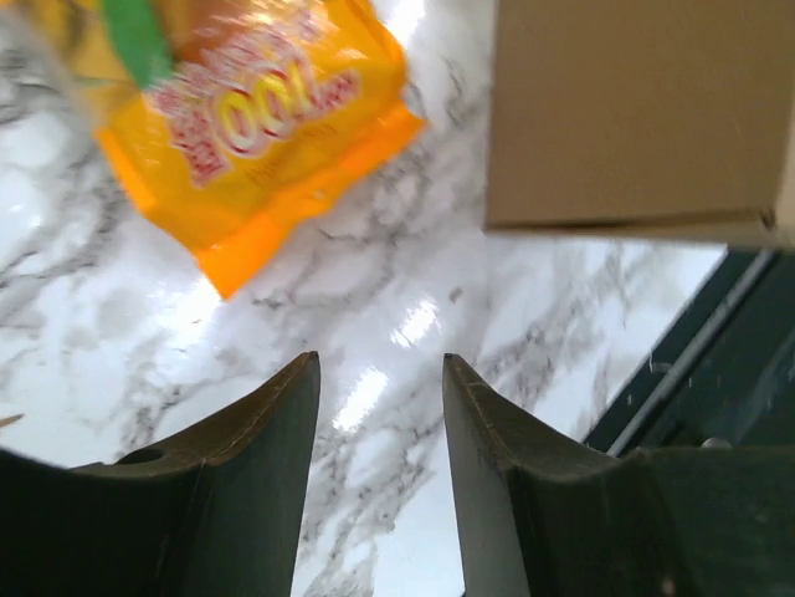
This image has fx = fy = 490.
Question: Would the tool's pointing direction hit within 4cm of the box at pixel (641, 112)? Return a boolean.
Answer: false

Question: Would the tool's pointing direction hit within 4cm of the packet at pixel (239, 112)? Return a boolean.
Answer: false

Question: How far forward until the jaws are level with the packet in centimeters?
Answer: 10.1cm

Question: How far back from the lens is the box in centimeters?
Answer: 14.8cm

